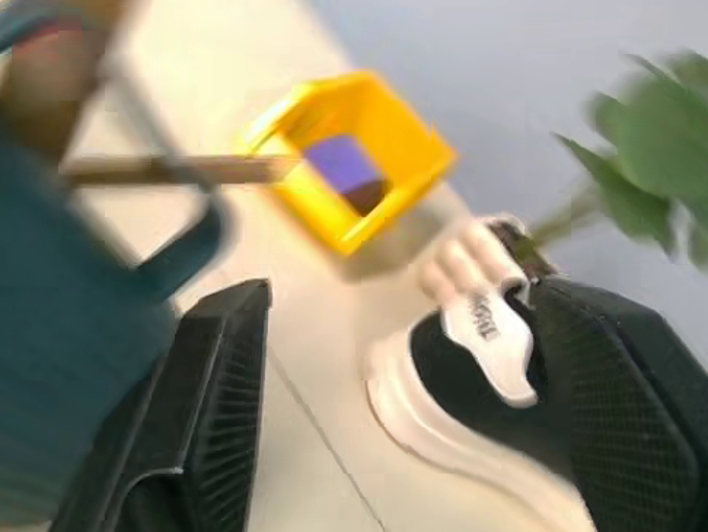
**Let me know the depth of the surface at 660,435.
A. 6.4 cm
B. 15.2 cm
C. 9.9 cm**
A

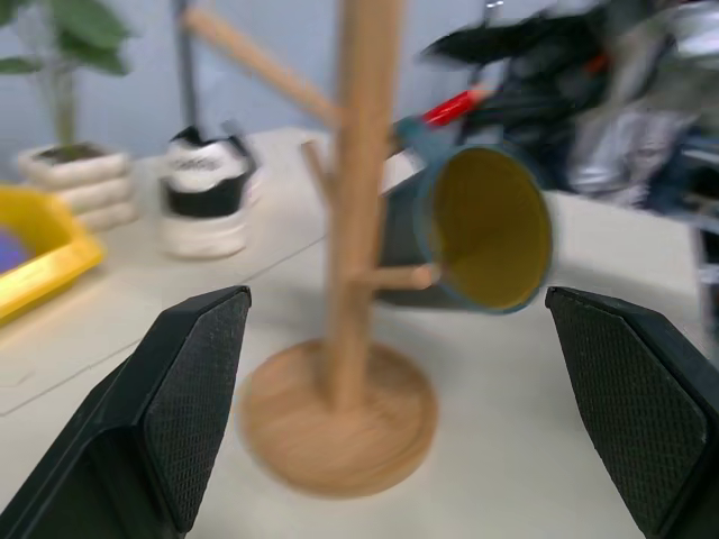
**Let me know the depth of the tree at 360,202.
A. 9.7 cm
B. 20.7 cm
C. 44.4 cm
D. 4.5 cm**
B

